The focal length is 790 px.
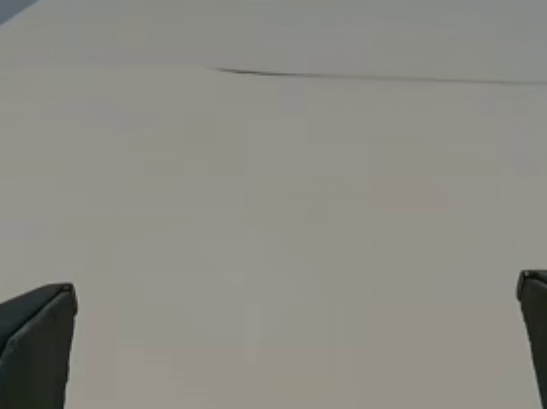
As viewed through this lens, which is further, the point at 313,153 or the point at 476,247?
the point at 313,153

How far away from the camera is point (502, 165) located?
0.399 m

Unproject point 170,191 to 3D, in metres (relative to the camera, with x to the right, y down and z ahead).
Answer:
(-0.051, -0.006, 0.386)

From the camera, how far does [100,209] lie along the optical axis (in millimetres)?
374

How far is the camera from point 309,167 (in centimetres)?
40.4

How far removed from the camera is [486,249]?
0.333m

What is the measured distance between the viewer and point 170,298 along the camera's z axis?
0.309 metres

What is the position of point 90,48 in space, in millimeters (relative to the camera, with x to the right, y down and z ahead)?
(-133, -113, 580)

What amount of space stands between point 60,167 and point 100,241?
0.082 metres

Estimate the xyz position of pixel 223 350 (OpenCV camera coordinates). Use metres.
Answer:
(-0.018, 0.053, 0.280)

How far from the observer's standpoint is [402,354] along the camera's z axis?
0.906 feet

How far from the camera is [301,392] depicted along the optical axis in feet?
0.857

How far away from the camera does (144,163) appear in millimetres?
413

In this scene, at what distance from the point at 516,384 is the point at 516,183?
0.144m

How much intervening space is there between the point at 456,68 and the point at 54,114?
0.828 feet

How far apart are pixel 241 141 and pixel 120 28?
0.773ft

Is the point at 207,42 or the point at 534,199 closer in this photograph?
the point at 534,199

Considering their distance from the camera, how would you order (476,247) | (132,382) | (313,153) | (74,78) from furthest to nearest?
(74,78) > (313,153) > (476,247) > (132,382)

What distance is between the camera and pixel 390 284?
31.4 centimetres

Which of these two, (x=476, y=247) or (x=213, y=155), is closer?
(x=476, y=247)

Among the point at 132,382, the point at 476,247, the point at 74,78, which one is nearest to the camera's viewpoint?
the point at 132,382

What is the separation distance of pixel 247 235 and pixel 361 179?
74 millimetres

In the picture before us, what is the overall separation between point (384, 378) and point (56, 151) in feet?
0.800
